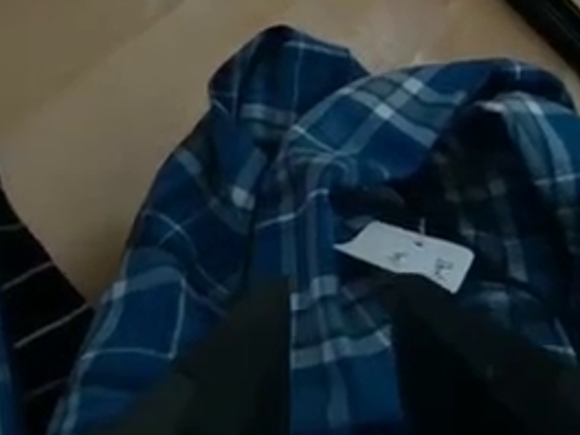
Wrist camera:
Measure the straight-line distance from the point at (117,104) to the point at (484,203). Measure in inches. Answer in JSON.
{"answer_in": 6.8}
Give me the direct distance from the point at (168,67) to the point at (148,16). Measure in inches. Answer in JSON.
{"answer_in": 1.3}
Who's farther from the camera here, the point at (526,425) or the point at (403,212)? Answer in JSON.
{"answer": "point at (403,212)"}
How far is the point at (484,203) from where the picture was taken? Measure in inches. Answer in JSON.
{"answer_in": 10.8}
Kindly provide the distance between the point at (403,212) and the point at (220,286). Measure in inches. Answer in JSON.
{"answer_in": 2.6}
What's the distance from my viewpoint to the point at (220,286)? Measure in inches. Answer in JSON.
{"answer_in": 9.1}
